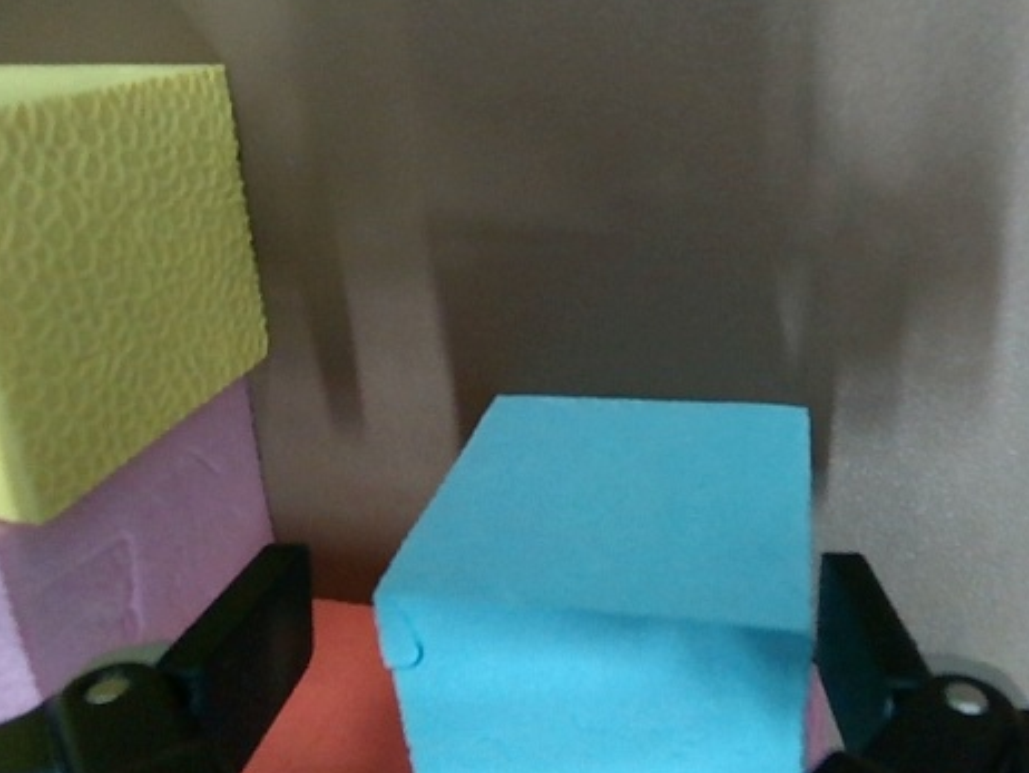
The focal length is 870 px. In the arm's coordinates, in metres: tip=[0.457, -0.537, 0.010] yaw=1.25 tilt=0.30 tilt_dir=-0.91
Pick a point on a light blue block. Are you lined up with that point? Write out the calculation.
Light blue block: at (593, 600)
Where the gripper would land: (567, 596)
Gap right in the image ≈ 0.015 m
Gap up in the image ≈ 0.034 m
Image right, in the arm's axes = (cos(yaw), sin(yaw)) = (cos(1.25), sin(1.25)) = (0.315, 0.949)
Image up, in the arm's axes = (-sin(yaw), cos(yaw)) = (-0.949, 0.315)
Move = gap right * image right + gap up * image up = 0.015 * (0.315, 0.949) + 0.034 * (-0.949, 0.315) = (-0.028, 0.025) m
New position = tip + move = (0.457, -0.537) + (-0.028, 0.025) = (0.429, -0.512) m
Distance to move = sqrt((-0.028)^2 + 0.025^2) = 0.038 m
Lined up (within 0.02 m)? 0.038 >= 0.02, so no
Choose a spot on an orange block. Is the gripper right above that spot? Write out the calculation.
Orange block: at (335, 740)
Where the gripper would land: (567, 596)
Gap right in the image ≈ -0.042 m
Gap up in the image ≈ -0.026 m
Image right, in the arm's axes = (cos(yaw), sin(yaw)) = (cos(1.25), sin(1.25)) = (0.315, 0.949)
Image up, in the arm's axes = (-sin(yaw), cos(yaw)) = (-0.949, 0.315)
Move = gap right * image right + gap up * image up = -0.042 * (0.315, 0.949) + (-0.026) * (-0.949, 0.315) = (0.011, -0.048) m
New position = tip + move = (0.457, -0.537) + (0.011, -0.048) = (0.468, -0.585) m
Distance to move = sqrt(0.011^2 + (-0.048)^2) = 0.049 m
Lined up (within 0.02 m)? 0.049 >= 0.02, so no
